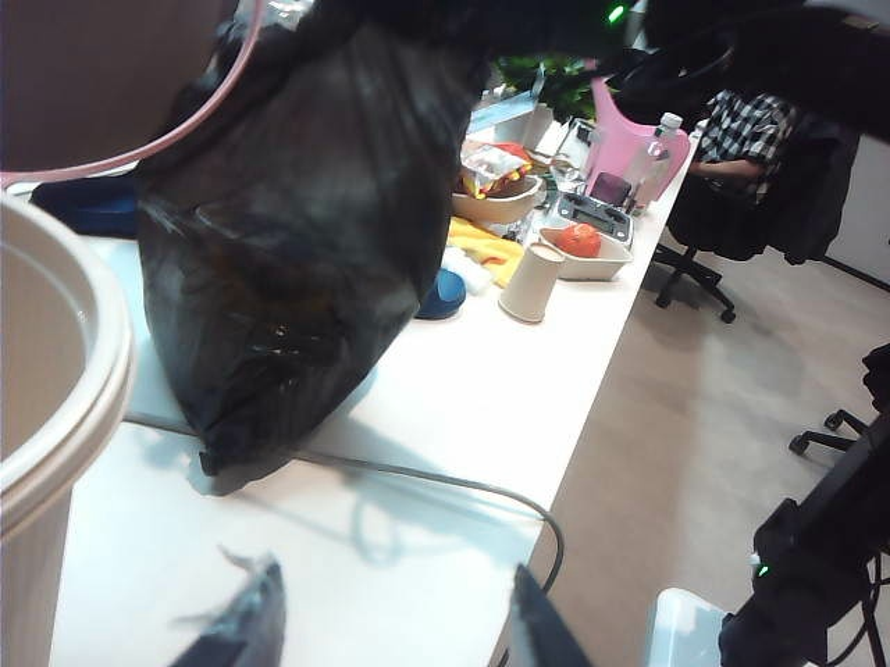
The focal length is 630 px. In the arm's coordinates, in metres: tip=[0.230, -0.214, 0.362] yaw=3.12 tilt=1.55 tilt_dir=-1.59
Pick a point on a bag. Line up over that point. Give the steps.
Bag: at (308, 249)
Where the gripper would land: below the picture
Offset right in the picture ~ -0.078 m
Offset up in the picture ~ 0.359 m
Picture right, in the arm's axes = (cos(yaw), sin(yaw)) = (cos(3.12), sin(3.12)) = (-1.000, 0.022)
Picture up, in the arm's axes = (-sin(yaw), cos(yaw)) = (-0.022, -1.000)
Move = offset right * picture right + offset up * picture up = -0.078 * (-1.000, 0.022) + 0.359 * (-0.022, -1.000) = (0.070, -0.361) m
Target = tip + move = (0.230, -0.214) + (0.070, -0.361) = (0.300, -0.575) m
Distance to move = sqrt(0.070**2 + (-0.361)**2) = 0.368 m
Lined up already (within 0.02 m)? 0.368 >= 0.02, so no
